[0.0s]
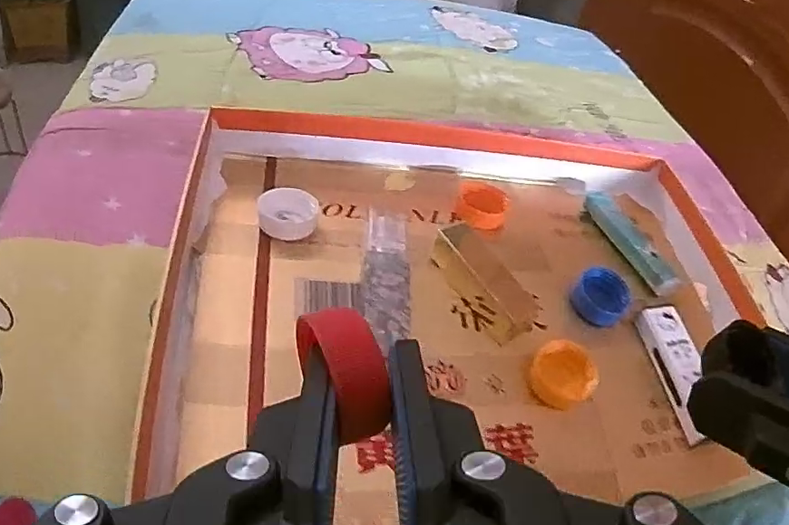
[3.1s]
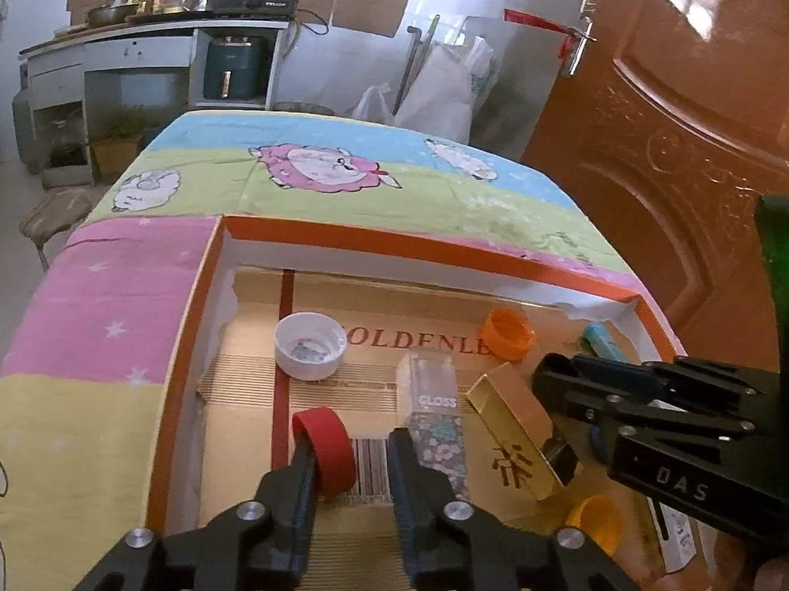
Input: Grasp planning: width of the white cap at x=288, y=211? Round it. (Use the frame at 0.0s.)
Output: 3 cm
